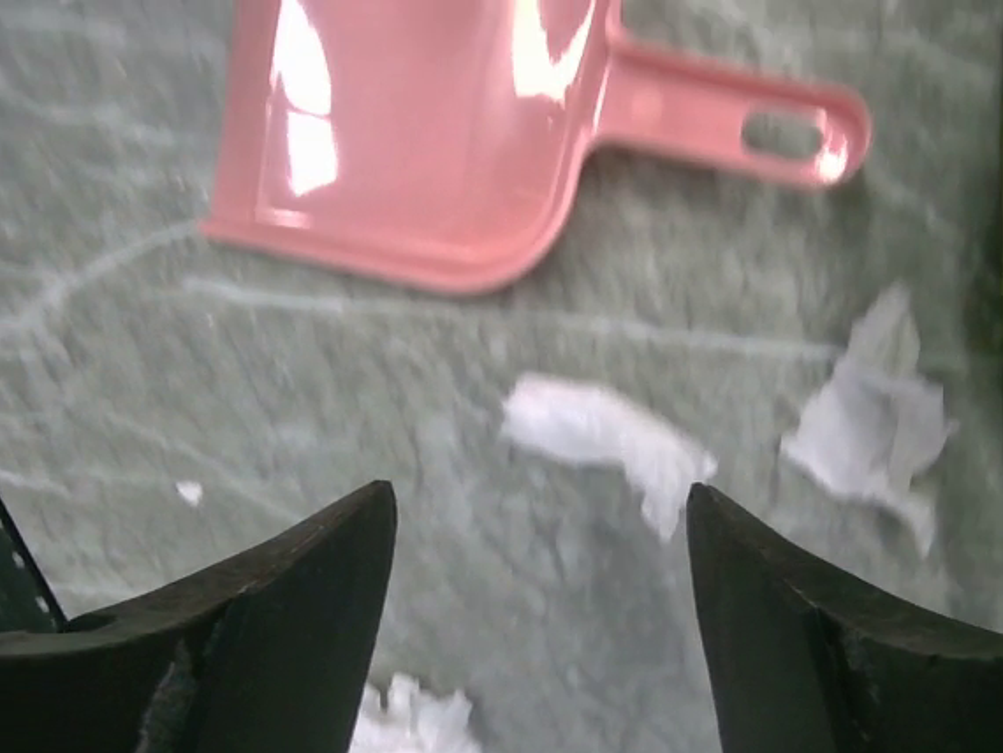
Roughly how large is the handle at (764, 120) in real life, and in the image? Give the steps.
Real span ≈ 8.0 cm
Endpoints: (603, 85), (870, 144)
Apparent span = √((870 - 603)² + (144 - 85)²) = 273 px
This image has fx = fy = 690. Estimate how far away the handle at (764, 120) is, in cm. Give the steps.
Distance from the camera = focal length · real span / apparent span = 690 · 8.0 / 273 = 20.2 cm
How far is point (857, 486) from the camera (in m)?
0.26
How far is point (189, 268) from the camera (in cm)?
24.7
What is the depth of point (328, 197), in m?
0.24
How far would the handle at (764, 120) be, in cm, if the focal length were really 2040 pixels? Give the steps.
Distance from the camera = focal length · real span / apparent span = 2040 · 8.0 / 273 = 59.8 cm
